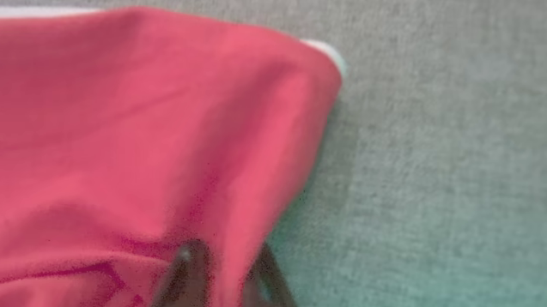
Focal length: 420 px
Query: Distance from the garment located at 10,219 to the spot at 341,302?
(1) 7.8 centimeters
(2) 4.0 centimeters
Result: (1) 7.8 centimeters
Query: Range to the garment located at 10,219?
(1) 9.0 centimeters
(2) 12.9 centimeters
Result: (1) 9.0 centimeters
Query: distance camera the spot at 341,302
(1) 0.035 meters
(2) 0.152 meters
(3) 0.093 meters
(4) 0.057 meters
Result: (3) 0.093 meters
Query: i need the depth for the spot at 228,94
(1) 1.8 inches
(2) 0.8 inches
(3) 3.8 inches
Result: (3) 3.8 inches
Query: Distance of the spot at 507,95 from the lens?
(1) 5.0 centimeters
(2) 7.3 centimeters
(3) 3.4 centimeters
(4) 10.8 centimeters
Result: (4) 10.8 centimeters
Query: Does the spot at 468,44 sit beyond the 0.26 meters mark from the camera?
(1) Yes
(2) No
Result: (2) No
